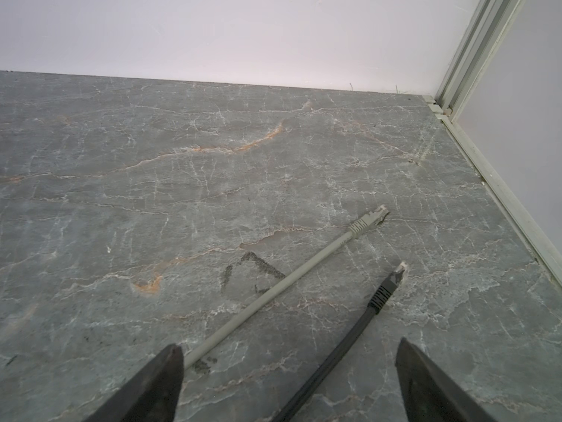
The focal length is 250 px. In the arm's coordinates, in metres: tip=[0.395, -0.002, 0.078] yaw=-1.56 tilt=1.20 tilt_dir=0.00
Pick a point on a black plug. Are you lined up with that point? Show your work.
Black plug: pixel (387, 284)
Going straight down, the gripper lands at: (284, 392)
Gap right in the image ≈ 0.071 m
Gap up in the image ≈ 0.057 m
Image right, in the arm's axes = (cos(yaw), sin(yaw)) = (cos(-1.56), sin(-1.56)) = (0.011, -1.000)
Image up, in the arm's axes = (-sin(yaw), cos(yaw)) = (1.000, 0.011)
Move = gap right * image right + gap up * image up = 0.071 * (0.011, -1.000) + 0.057 * (1.000, 0.011) = (0.058, -0.070) m
Goal = tip + move = (0.395, -0.002) + (0.058, -0.070) = (0.453, -0.072) m
Distance to move = sqrt(0.058^2 + (-0.070)^2) = 0.091 m
Lined up (within 0.02 m)? 0.091 >= 0.02, so no
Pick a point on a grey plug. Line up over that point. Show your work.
Grey plug: pixel (369, 221)
Going straight down, the gripper lands at: (284, 392)
Gap right in the image ≈ 0.070 m
Gap up in the image ≈ 0.110 m
Image right, in the arm's axes = (cos(yaw), sin(yaw)) = (cos(-1.56), sin(-1.56)) = (0.011, -1.000)
Image up, in the arm's axes = (-sin(yaw), cos(yaw)) = (1.000, 0.011)
Move = gap right * image right + gap up * image up = 0.070 * (0.011, -1.000) + 0.110 * (1.000, 0.011) = (0.111, -0.069) m
Goal = tip + move = (0.395, -0.002) + (0.111, -0.069) = (0.506, -0.071) m
Distance to move = sqrt(0.111^2 + (-0.069)^2) = 0.131 m
Lined up before the move (within 0.02 m)? 0.131 >= 0.02, so no
